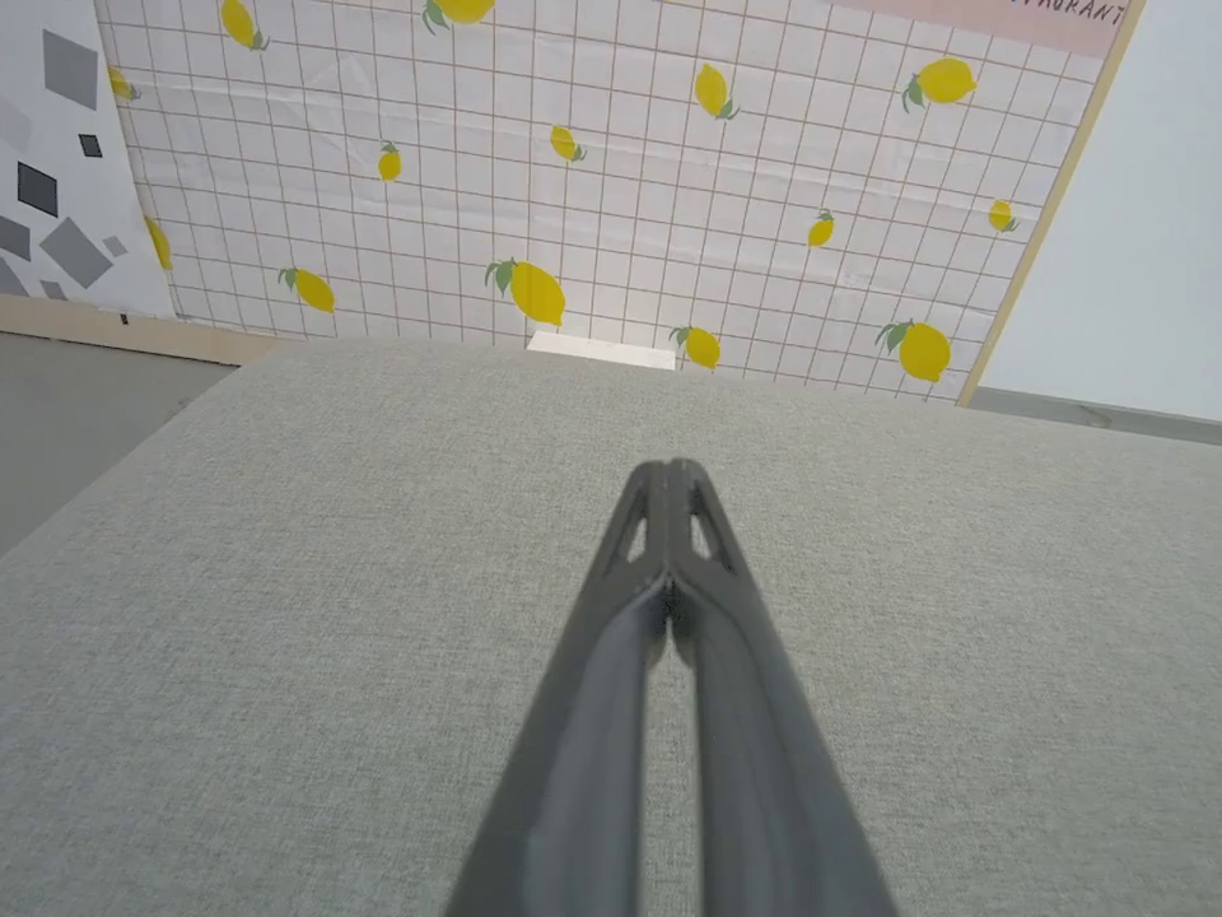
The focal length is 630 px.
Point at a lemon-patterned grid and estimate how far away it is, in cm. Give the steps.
Position in the image: (620, 170)
Endpoints: (126, 126), (1039, 216)
Size in pixels = √((1039 - 126)² + (216 - 126)²) = 917 px
True size ≈ 127.0 cm
Depth = focal length × true size / size in pixels = 630 × 127.0 / 917 = 87.3 cm
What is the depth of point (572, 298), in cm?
95.0
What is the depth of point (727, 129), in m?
0.81
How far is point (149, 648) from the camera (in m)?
0.22
